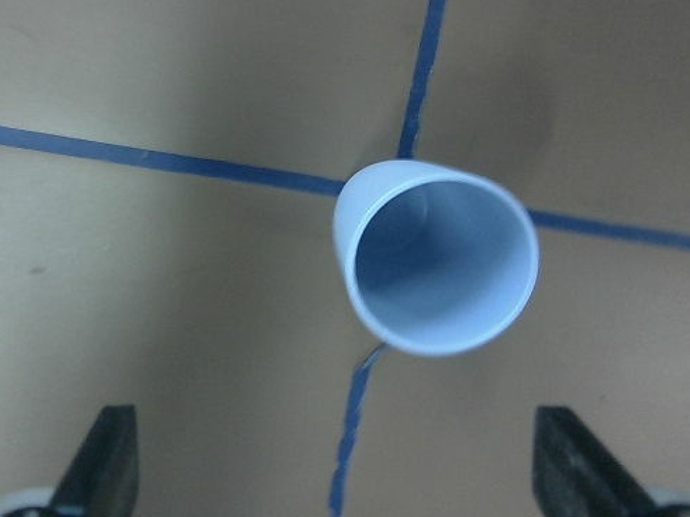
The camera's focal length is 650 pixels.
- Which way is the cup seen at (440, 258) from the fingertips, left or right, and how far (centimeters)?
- 7.9 centimeters to the right
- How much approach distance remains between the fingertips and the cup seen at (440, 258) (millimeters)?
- 214 millimeters
